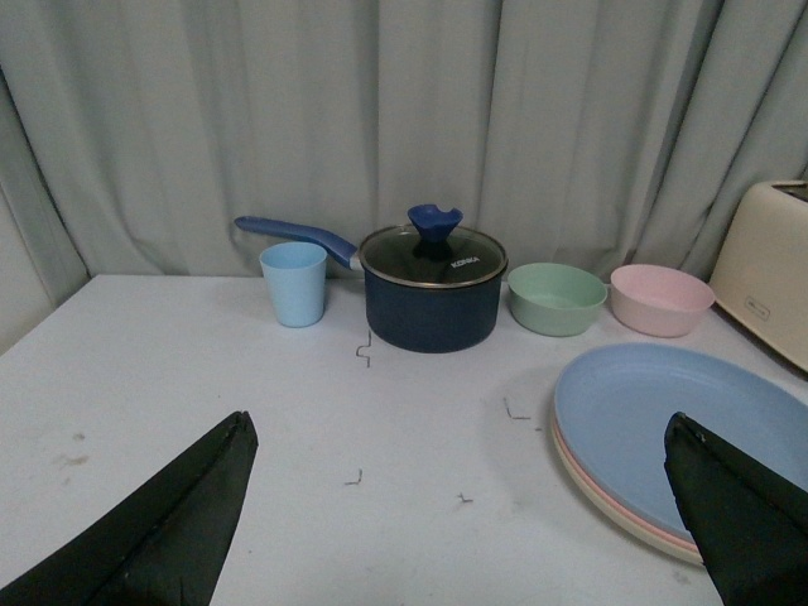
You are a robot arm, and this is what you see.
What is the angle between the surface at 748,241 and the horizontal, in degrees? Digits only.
90
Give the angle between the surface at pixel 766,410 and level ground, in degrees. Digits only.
43
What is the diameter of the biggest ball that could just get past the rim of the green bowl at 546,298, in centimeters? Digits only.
11.3
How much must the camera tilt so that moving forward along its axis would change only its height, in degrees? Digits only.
60
